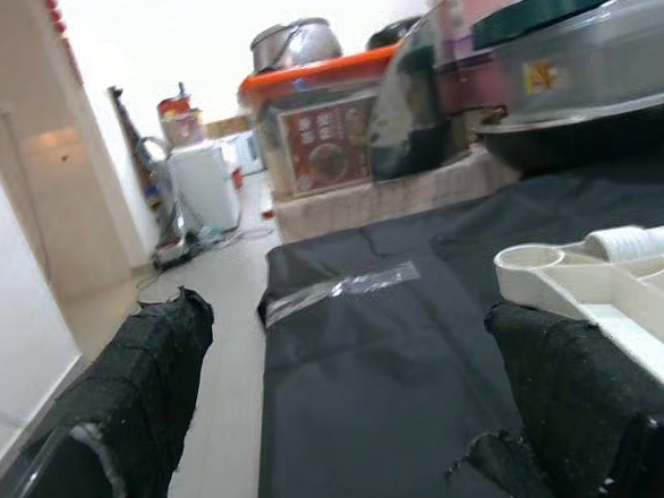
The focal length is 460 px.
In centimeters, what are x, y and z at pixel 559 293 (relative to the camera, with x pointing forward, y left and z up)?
(35.3, -17.2, -3.4)

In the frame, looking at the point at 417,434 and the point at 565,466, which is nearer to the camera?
the point at 565,466

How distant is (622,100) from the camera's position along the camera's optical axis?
693 mm

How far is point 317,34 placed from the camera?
1.521m

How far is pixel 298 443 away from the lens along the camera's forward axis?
11.65 inches

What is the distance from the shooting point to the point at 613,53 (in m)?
0.670

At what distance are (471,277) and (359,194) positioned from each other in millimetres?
609

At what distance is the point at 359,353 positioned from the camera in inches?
15.02

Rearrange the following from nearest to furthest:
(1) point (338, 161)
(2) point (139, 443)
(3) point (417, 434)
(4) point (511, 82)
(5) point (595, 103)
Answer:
1. (2) point (139, 443)
2. (3) point (417, 434)
3. (5) point (595, 103)
4. (4) point (511, 82)
5. (1) point (338, 161)

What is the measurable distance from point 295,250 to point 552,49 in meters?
0.527

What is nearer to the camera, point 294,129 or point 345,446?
point 345,446

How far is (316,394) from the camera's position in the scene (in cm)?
34.0

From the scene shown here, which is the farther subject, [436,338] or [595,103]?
[595,103]

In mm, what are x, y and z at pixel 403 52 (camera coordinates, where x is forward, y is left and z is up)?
(1015, -158, 433)

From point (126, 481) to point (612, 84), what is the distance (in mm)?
810

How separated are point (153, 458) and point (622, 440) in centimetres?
6.9

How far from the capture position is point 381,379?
0.341 meters

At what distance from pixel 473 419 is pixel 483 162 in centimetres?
87.7

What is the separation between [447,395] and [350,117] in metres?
0.823

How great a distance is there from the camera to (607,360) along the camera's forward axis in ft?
0.233

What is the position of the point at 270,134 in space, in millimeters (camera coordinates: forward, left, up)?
(1049, 141, 262)

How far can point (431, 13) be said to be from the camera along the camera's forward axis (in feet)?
3.400

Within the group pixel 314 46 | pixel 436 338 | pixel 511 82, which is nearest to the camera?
pixel 436 338
